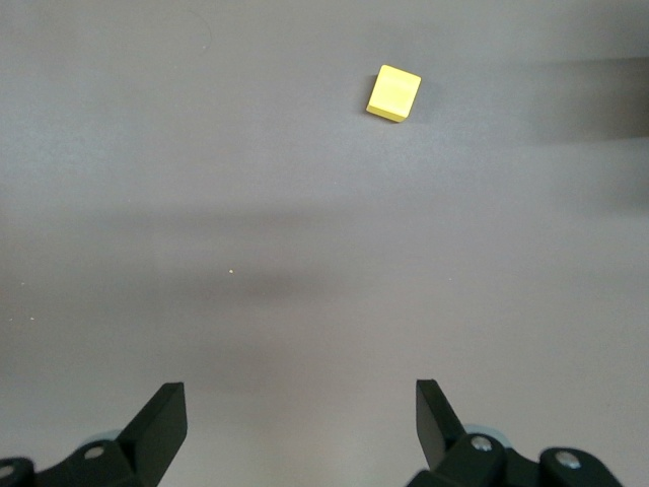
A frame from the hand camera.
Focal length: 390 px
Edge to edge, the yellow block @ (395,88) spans 4.8 centimeters.
